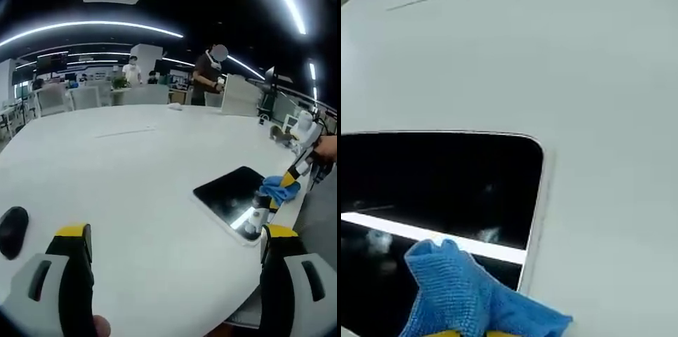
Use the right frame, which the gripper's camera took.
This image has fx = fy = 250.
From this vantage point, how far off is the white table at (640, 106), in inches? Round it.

7

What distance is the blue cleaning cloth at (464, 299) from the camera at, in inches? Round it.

4

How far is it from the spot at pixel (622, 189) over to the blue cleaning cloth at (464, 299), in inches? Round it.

5

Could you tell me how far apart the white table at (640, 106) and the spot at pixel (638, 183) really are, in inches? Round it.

3

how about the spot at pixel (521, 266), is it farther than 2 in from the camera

Yes

